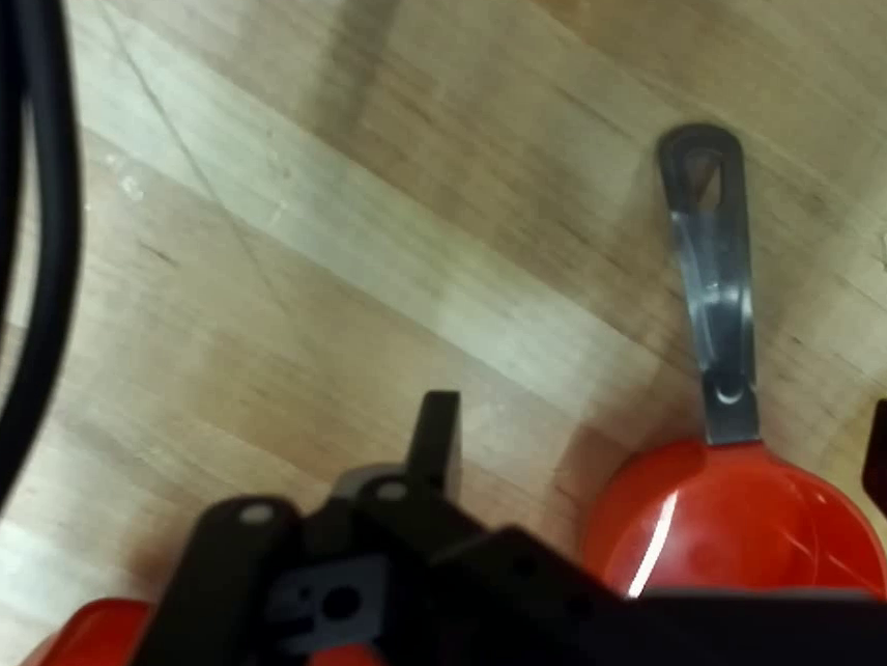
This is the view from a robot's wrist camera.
Which way should I slide the crop box to centre the metal handle, left or right?
right
Suppose the metal handle gets flicked horizontally so it leaves the picture as soon as possible. Does it go left or right?
right
